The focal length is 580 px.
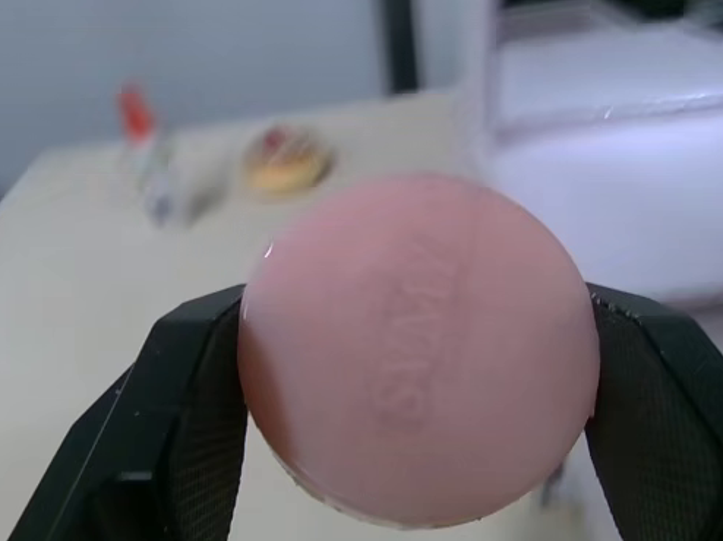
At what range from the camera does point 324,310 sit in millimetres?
87

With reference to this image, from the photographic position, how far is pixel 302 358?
0.277ft

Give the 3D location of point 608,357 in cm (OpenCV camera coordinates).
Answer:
(3.8, 1.3, 8.9)

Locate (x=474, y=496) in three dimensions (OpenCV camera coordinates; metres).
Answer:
(0.016, 0.032, 0.081)

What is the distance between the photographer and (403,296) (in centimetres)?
8.8

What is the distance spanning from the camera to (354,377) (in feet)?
0.275

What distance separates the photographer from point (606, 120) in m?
0.256

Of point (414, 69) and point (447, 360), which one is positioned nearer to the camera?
point (447, 360)

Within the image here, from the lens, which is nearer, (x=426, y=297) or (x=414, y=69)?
(x=426, y=297)

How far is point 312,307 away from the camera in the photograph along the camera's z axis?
0.087 m

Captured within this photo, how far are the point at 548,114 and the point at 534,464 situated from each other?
0.218 metres

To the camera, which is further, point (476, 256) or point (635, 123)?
point (635, 123)

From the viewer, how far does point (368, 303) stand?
87mm

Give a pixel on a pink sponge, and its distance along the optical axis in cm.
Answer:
(417, 342), 8.6 cm

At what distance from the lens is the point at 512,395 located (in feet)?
0.275

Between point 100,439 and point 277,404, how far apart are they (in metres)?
0.026

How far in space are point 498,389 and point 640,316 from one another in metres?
0.022

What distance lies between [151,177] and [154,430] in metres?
0.454
